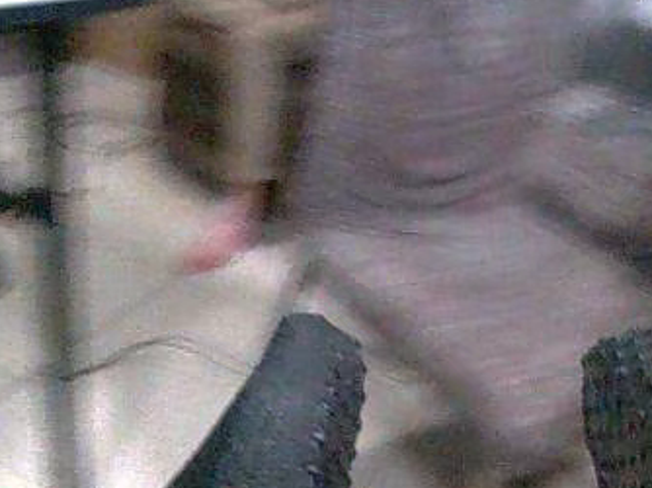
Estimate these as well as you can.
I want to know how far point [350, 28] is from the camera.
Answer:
I'd say 92.8 centimeters.
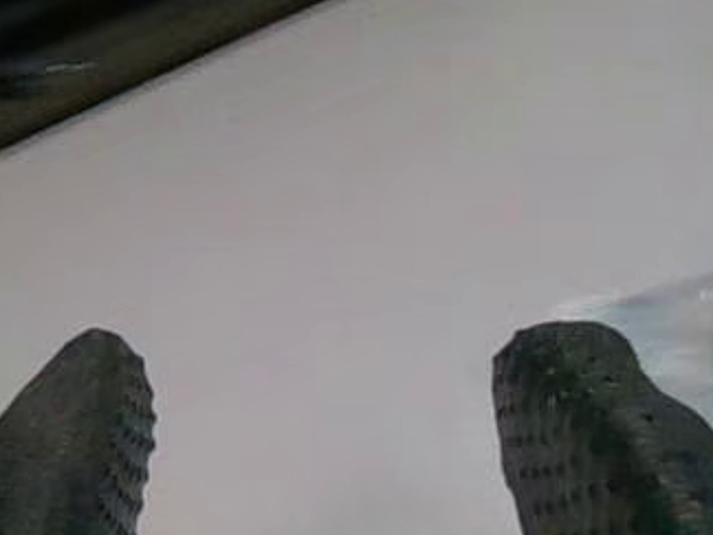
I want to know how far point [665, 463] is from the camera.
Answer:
I'd say 7.3 centimeters.
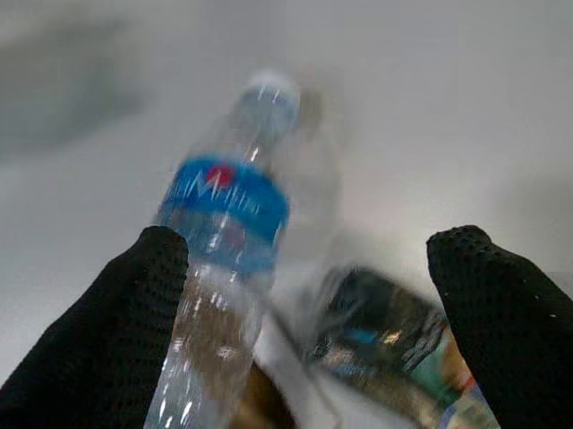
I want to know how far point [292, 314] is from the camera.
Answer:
I'd say 17.9 centimeters.
